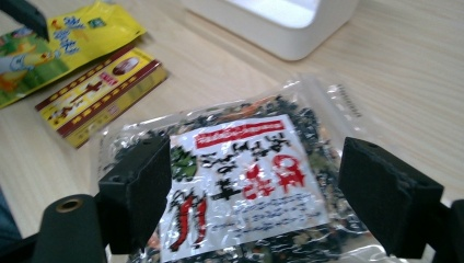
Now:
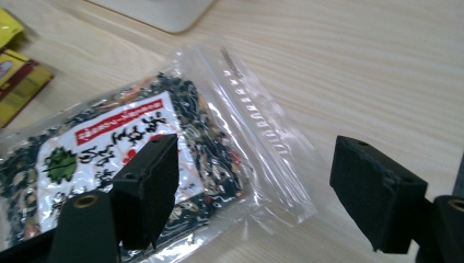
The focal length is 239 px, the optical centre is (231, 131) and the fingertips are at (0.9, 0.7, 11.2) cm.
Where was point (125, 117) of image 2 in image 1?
[245, 131]
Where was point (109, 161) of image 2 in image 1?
[231, 171]
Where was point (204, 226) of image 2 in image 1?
[334, 260]
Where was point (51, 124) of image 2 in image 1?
[171, 122]
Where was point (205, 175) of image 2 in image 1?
[330, 207]
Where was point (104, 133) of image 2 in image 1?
[224, 142]
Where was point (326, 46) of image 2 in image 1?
[446, 102]
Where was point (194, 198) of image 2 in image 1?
[320, 228]
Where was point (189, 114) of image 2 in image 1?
[311, 141]
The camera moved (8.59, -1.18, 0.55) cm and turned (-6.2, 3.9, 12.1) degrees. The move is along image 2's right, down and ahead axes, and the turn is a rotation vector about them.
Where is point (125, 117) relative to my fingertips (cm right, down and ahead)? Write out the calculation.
Match in image 1: (245, 131)
Lens distortion: small
Without the rotation = (245, 131) rotated by (6.2, -3.9, -12.1) degrees = (226, 104)
Disparity in x = 226 - 125 = 101 px
Pixels from centre = 226 - 231 = -5 px
Depth = (focal length * move right - pixels from centre * move ahead) / disparity = (239 * 8.59 - (-5) * 0.55) / 101 = (2053.01 - (-2.75)) / 101 = 2055.76 / 101 = 20.4 cm
Right of the camera = (x - centre x) * depth / focal length = (125 - 231) * 20.4 / 239 = -9.0 cm
Down from the camera = (y - centre y) * depth / focal length = (117 - 131) * 20.4 / 239 = -1.2 cm
Offset = (right, down, depth) - fingertips = (-9.0, -1.2, 20.4) - (0.9, 0.7, 11.2) = (-9.9, -1.9, 9.2) cm
Between the fingers? no
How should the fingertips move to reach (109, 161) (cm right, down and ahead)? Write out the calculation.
Match in image 1: (231, 171)
Lens distortion: small
Without the rotation = (231, 171) rotated by (6.2, -3.9, -12.1) degrees = (221, 146)
Disparity in x = 221 - 109 = 112 px
Pixels from centre = 221 - 231 = -10 px
Depth = (focal length * move right - pixels from centre * move ahead) / disparity = (239 * 8.59 - (-10) * 0.55) / 112 = (2053.01 - (-5.5)) / 112 = 2058.51 / 112 = 18.4 cm
Right of the camera = (x - centre x) * depth / focal length = (109 - 231) * 18.4 / 239 = -9.4 cm
Down from the camera = (y - centre y) * depth / focal length = (161 - 131) * 18.4 / 239 = 2.3 cm
Offset = (right, down, depth) - fingertips = (-9.4, 2.3, 18.4) - (0.9, 0.7, 11.2) = (-10.3, 1.6, 7.2) cm
Between the fingers? no
